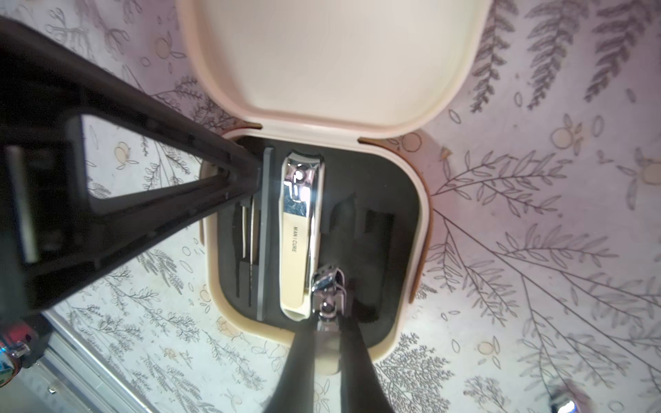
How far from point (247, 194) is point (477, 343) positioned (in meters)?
0.138

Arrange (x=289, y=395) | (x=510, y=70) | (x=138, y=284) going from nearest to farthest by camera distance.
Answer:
(x=289, y=395) < (x=510, y=70) < (x=138, y=284)

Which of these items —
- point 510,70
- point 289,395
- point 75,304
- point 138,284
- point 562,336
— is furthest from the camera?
point 75,304

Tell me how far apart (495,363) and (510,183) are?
0.299ft

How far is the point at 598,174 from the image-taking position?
91 millimetres

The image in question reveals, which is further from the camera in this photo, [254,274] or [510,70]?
[254,274]

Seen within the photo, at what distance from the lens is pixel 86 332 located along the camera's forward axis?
21.1 centimetres

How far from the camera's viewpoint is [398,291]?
11.4cm

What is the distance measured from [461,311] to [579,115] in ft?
0.305

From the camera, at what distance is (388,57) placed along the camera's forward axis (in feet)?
0.293

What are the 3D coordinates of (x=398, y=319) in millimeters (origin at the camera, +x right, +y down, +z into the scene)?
(36, 54, 115)

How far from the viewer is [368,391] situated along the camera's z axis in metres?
0.061

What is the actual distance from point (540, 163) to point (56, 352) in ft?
1.344

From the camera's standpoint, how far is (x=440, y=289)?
11.9 centimetres

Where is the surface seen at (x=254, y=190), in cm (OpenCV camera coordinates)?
(-3.4, -0.6, 10.9)

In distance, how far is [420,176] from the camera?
4.15 inches

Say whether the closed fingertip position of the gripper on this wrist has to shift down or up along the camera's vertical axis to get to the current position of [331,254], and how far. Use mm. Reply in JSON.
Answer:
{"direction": "up", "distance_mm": 26}

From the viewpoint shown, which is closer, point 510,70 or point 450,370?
point 510,70

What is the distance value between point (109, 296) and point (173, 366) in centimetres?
7.5

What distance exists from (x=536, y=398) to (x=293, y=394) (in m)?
0.143

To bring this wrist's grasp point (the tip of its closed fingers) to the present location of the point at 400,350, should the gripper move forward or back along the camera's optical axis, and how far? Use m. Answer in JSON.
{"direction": "forward", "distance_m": 0.040}

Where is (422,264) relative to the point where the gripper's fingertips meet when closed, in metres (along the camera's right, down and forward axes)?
(0.043, -0.024, 0.011)

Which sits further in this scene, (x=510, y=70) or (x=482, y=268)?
(x=482, y=268)

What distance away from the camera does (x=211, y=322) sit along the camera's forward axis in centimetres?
16.7

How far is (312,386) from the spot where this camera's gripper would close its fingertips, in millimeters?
24

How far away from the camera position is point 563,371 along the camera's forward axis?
0.377ft

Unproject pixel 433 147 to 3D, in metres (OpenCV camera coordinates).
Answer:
(0.047, -0.023, 0.102)
